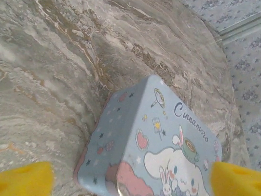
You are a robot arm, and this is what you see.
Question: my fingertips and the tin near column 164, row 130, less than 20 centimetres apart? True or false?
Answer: True

